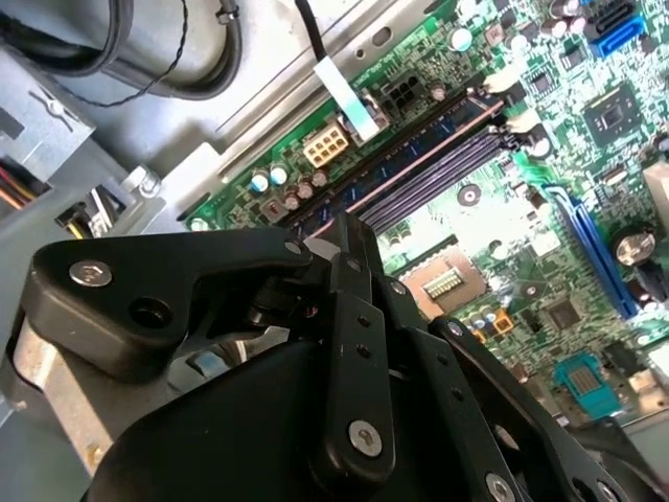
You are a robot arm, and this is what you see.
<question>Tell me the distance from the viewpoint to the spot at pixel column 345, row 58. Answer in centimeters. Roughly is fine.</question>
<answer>18 centimeters.</answer>
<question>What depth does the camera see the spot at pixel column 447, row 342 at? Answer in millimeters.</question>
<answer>110 millimeters.</answer>
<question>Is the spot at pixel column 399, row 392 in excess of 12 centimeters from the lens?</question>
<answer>No.</answer>
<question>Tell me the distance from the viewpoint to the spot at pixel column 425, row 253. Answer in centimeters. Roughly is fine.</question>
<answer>23 centimeters.</answer>
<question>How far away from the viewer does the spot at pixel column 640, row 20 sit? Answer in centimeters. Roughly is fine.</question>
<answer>16 centimeters.</answer>
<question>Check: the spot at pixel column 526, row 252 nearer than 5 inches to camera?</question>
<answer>No.</answer>
